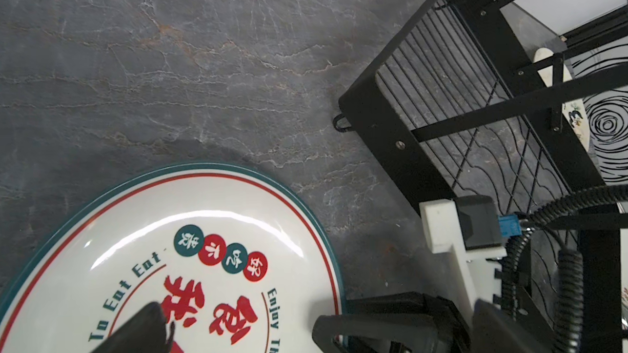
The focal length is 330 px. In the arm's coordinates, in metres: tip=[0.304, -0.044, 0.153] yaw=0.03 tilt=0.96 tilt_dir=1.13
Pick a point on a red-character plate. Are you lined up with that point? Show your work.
Red-character plate: at (202, 239)
Going straight down, the gripper lands at: (192, 287)
Error right in the picture: about 0.002 m
Error up in the picture: about 0.027 m
Picture right, in the arm's axes = (cos(yaw), sin(yaw)) = (cos(0.03), sin(0.03)) = (1.000, 0.030)
Picture up, in the arm's axes = (-sin(yaw), cos(yaw)) = (-0.030, 1.000)
Move = error right * picture right + error up * picture up = 0.002 * (1.000, 0.030) + 0.027 * (-0.030, 1.000) = (0.001, 0.027) m
New position = tip + move = (0.304, -0.044) + (0.001, 0.027) = (0.305, -0.017) m
Length of the move = sqrt(0.001^2 + 0.027^2) = 0.027 m
Lined up (within 0.02 m)? 0.027 >= 0.02, so no
